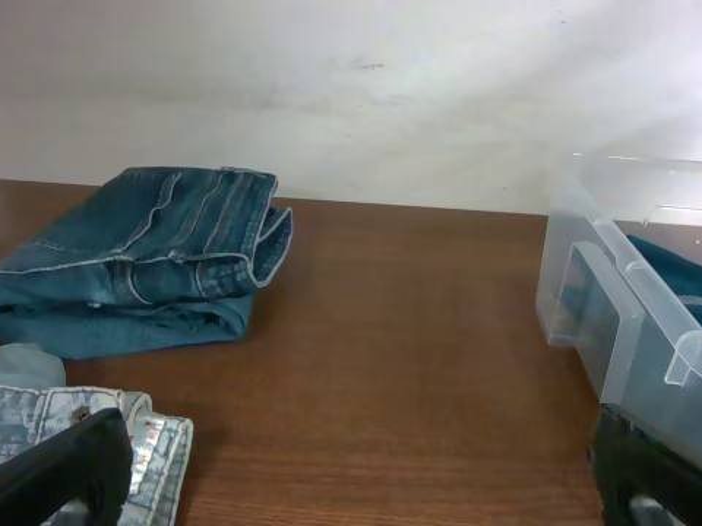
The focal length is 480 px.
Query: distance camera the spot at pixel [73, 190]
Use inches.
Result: 25.1 inches
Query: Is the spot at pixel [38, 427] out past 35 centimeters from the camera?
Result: nope
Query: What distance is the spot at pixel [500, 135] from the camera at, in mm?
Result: 569 millimeters
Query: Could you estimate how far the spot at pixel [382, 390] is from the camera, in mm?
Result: 338 millimeters
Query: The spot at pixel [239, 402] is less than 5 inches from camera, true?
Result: nope
